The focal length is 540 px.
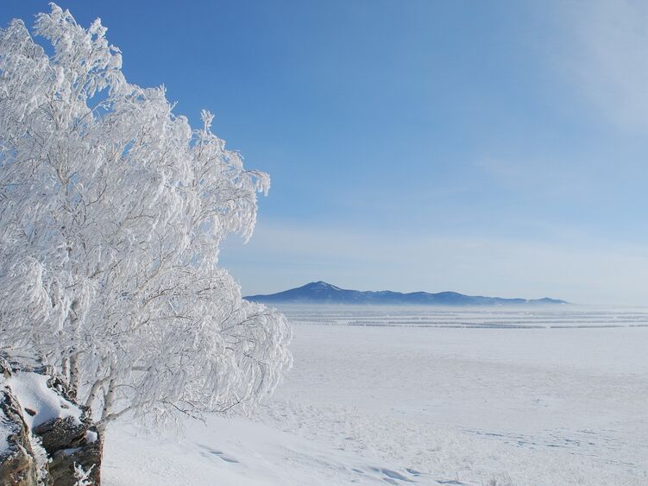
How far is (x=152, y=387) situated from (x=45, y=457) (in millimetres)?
2106

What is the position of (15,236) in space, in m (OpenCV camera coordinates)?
(-4.38, -0.10, 7.36)

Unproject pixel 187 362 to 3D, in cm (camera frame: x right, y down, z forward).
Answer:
(-199, 174, 773)

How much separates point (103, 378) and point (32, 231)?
268 centimetres

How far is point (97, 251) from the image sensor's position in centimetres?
736

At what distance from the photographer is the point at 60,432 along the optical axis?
619cm

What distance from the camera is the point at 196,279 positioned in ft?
29.6

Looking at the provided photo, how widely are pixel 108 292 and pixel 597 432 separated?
17204 mm

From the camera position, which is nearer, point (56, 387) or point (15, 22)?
point (56, 387)

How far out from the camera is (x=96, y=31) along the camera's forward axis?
8.72 m

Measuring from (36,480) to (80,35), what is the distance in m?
6.60

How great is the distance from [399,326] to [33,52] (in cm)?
6974

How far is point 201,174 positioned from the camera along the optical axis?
30.2 feet

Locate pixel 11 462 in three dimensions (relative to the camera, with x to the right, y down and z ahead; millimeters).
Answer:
(-2999, 2105, 4987)

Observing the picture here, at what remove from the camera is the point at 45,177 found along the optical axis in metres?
7.78

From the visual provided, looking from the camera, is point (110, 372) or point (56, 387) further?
point (110, 372)

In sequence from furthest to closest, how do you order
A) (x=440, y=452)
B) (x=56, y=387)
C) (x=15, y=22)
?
(x=440, y=452) > (x=15, y=22) > (x=56, y=387)

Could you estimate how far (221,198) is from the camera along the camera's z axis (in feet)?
30.1

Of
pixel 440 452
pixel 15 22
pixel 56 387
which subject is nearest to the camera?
pixel 56 387

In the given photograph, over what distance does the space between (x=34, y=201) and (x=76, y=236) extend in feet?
2.41

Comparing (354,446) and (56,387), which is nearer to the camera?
(56,387)

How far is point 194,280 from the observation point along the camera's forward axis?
9.00 m

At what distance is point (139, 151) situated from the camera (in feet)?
26.8
